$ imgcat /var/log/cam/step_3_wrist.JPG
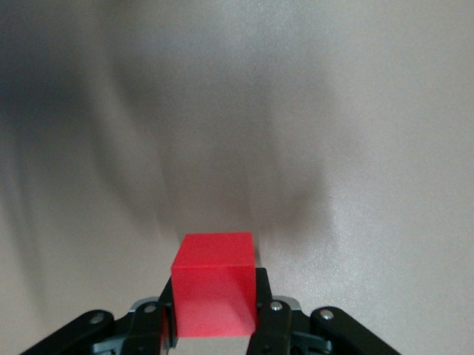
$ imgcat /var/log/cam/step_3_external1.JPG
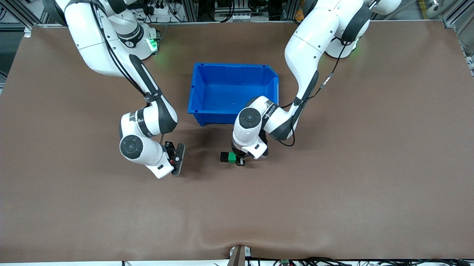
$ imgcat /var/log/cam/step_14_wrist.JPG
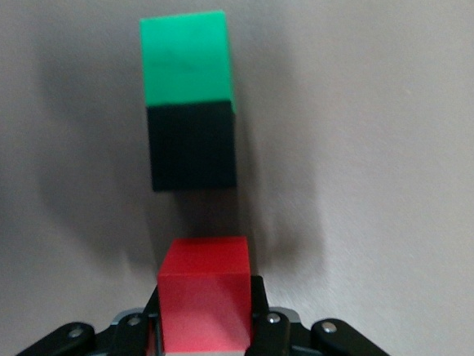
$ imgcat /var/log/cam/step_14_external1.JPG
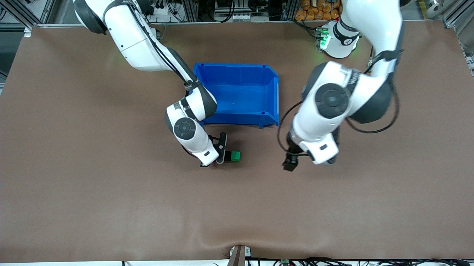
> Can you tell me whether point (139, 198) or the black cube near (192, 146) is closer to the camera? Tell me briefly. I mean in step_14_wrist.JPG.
The black cube near (192, 146) is nearer the lens.
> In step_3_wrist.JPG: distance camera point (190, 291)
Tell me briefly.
Maybe 119 millimeters.
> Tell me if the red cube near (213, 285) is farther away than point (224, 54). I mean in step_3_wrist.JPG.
No.
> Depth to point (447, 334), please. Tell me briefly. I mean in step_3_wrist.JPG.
Estimated at 167 millimeters.
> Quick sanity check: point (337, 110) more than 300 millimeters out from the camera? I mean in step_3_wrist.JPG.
No.
